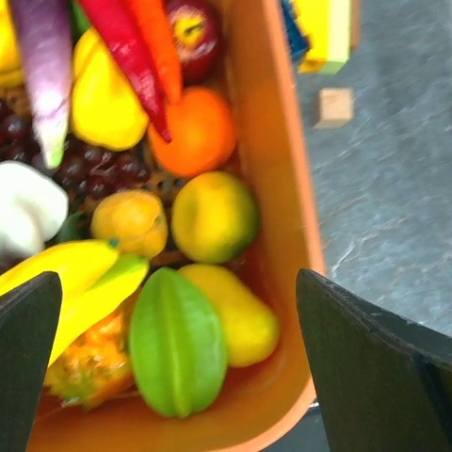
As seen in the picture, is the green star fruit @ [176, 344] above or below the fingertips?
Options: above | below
below
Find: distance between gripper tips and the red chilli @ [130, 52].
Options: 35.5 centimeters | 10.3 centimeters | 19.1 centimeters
19.1 centimeters
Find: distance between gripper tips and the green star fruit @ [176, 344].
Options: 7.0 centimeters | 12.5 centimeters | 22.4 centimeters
12.5 centimeters
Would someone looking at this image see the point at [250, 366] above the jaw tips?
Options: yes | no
no
